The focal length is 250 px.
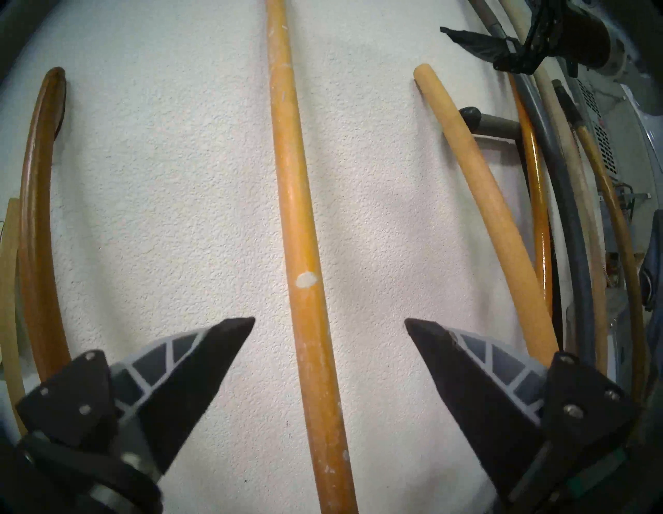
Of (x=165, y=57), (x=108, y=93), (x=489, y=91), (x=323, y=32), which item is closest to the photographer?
(x=108, y=93)

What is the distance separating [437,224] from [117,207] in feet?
1.290

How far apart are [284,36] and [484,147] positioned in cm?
38.0

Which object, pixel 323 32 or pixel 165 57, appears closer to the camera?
pixel 165 57

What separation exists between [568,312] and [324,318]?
0.519m

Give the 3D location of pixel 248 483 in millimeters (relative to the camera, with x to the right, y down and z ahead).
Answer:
(-94, 262, 246)

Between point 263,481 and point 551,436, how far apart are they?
1.086 feet

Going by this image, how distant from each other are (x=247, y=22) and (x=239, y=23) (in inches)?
0.41

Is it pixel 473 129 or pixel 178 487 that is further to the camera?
pixel 473 129

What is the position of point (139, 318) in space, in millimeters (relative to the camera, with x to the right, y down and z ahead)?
(-184, 60, 221)

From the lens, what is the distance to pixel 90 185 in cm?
20.6

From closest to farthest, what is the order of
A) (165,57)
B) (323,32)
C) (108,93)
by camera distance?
(108,93)
(165,57)
(323,32)

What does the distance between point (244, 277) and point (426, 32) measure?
52.3 centimetres

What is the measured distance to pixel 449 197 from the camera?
1.240 feet

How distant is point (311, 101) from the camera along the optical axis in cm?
30.0

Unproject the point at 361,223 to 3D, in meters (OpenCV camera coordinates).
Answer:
(0.041, -0.041, 0.317)

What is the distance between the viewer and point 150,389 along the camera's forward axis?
5.8cm

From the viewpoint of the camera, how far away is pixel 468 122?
0.346 meters

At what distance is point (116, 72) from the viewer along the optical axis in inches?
8.40

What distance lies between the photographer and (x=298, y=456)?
0.270m

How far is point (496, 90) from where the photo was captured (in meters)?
0.452

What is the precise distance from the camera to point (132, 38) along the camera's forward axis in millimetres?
218

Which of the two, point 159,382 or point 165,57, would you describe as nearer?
point 159,382
